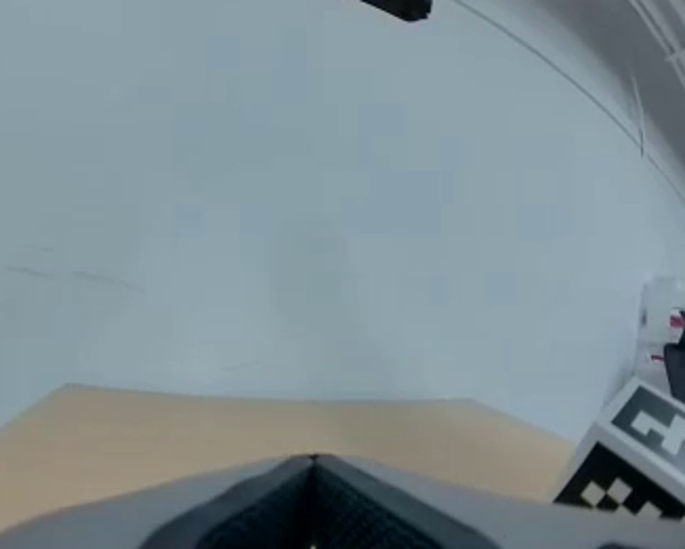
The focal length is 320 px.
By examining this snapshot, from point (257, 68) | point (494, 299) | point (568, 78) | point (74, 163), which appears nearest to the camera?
point (74, 163)

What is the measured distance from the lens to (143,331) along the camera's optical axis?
55.5cm

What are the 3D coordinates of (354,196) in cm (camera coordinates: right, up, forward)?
(2.8, 18.0, 72.9)

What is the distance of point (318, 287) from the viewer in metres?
0.693

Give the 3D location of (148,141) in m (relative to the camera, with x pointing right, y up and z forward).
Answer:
(-0.392, 0.281, 0.565)

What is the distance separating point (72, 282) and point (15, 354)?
20.5cm

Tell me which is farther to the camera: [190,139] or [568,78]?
[568,78]

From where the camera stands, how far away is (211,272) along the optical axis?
611 millimetres

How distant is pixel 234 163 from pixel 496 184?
73.6 centimetres

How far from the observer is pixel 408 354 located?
772 mm

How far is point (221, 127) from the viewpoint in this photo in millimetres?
620

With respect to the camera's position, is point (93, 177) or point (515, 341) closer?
point (93, 177)

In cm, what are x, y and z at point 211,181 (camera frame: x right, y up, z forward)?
(-26.7, 19.5, 61.4)

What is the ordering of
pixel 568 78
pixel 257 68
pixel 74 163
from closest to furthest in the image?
1. pixel 74 163
2. pixel 257 68
3. pixel 568 78

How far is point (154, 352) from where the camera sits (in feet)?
1.829

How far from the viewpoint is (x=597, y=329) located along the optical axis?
1.146 meters

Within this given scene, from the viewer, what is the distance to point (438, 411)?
2.046ft

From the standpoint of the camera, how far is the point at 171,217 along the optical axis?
1.916 ft

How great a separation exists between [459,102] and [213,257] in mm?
797

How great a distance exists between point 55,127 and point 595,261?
1754mm

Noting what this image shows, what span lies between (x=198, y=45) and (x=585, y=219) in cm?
138.3

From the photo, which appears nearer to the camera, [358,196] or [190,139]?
[190,139]

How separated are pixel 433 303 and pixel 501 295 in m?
0.254
